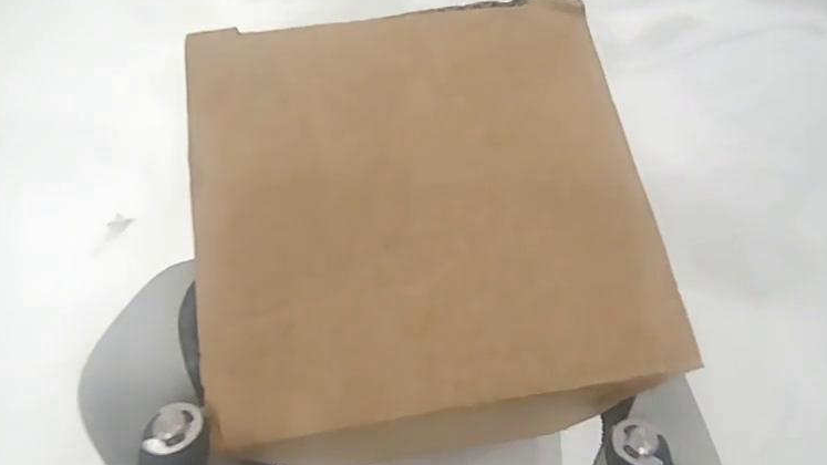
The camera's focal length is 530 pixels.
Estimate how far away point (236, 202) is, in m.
0.091
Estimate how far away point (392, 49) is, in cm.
10.1
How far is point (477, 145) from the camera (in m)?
0.094
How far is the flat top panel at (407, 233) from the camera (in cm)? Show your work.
True size ≈ 7.8 cm
Edges: (196, 258), (649, 206)
Size in the image = √((649 − 196)² + (258 − 206)²) = 456 px
Depth = focal length × true size ÷ size in the image = 530 × 7.8 ÷ 456 = 9.1 cm
